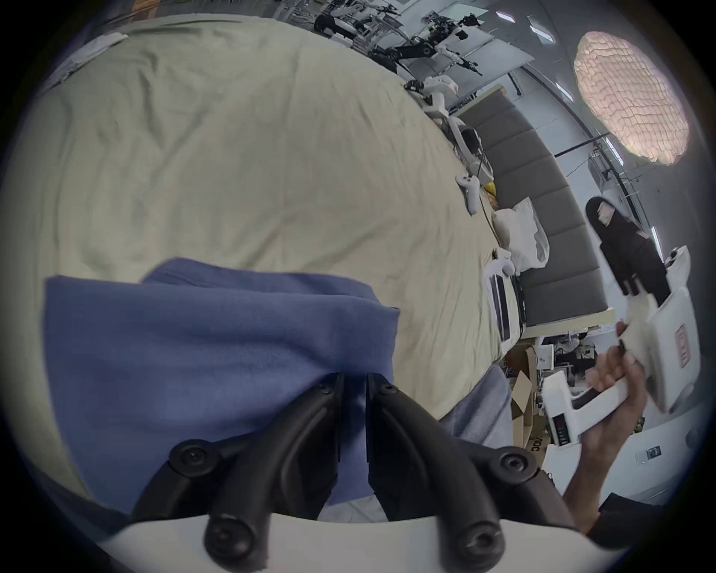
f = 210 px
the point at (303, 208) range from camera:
18 centimeters
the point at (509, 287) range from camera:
55 centimeters
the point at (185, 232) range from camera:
11 centimeters
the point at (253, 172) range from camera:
15 centimeters
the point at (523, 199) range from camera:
60 centimeters
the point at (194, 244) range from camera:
12 centimeters
